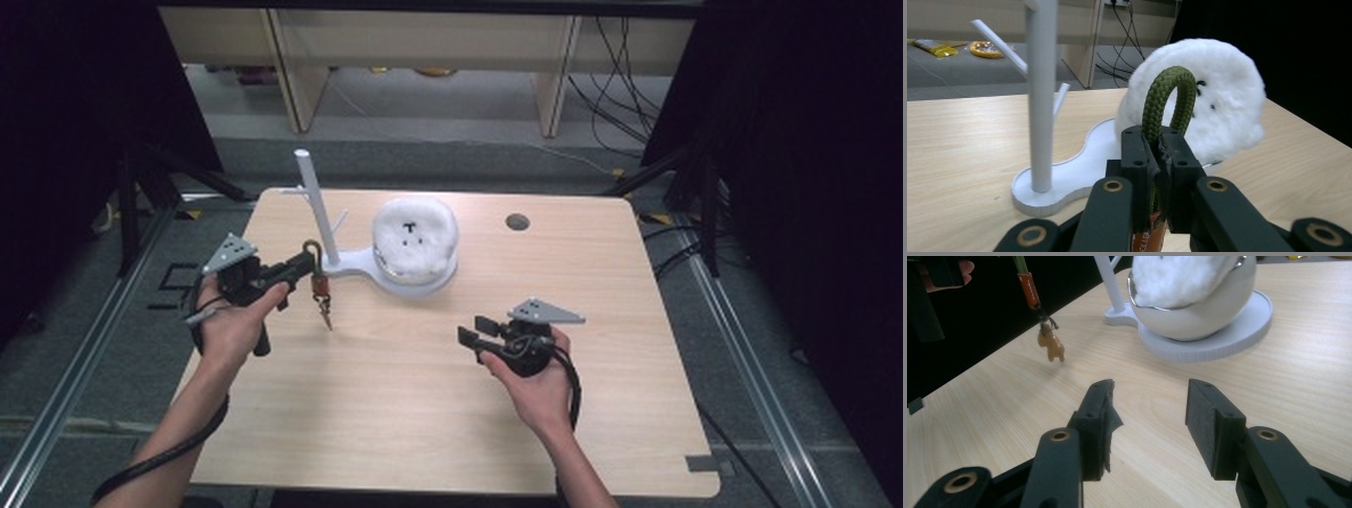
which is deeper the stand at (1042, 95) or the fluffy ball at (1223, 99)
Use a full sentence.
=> Of the stand at (1042, 95) and the fluffy ball at (1223, 99), the more remote from the camera is the fluffy ball.
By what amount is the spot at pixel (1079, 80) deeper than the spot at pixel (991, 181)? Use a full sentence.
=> The distance from the camera to the spot at pixel (1079, 80) minus the distance to the spot at pixel (991, 181) comes out to 163.9 cm.
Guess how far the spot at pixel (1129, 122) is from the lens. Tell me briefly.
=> The depth of the spot at pixel (1129, 122) is 25.1 cm.
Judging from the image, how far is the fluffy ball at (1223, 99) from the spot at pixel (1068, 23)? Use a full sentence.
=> The direct distance between the fluffy ball at (1223, 99) and the spot at pixel (1068, 23) works out to 146.2 cm.
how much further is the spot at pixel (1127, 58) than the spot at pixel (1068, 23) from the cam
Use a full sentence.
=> The distance from the camera to the spot at pixel (1127, 58) minus the distance to the spot at pixel (1068, 23) comes out to 65.4 cm.
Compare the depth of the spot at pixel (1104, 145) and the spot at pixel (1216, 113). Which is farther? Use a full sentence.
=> Of the two, the spot at pixel (1104, 145) and the spot at pixel (1216, 113), the farther is the spot at pixel (1104, 145).
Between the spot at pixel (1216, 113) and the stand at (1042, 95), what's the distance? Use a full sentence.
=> A straight line from the spot at pixel (1216, 113) to the stand at (1042, 95) would be 17.5 cm long.
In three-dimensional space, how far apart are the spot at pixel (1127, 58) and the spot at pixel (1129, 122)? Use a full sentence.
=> The 3D distance between the spot at pixel (1127, 58) and the spot at pixel (1129, 122) comes to 200.0 cm.
